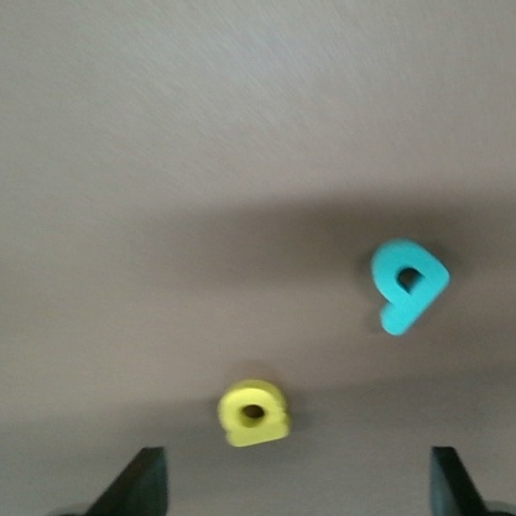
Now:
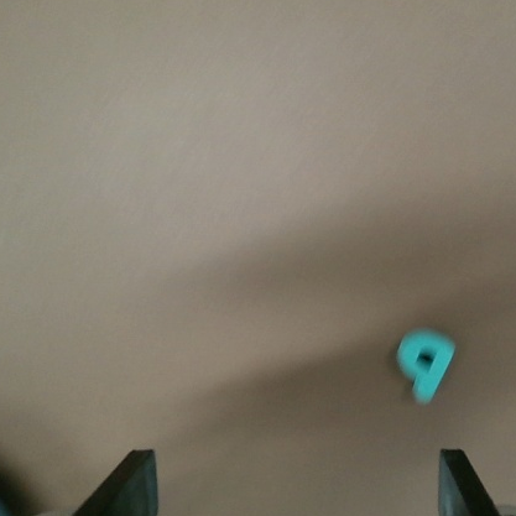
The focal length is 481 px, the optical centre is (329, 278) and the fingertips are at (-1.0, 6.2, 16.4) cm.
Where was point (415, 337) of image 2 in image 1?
[398, 249]
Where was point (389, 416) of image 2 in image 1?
[347, 339]
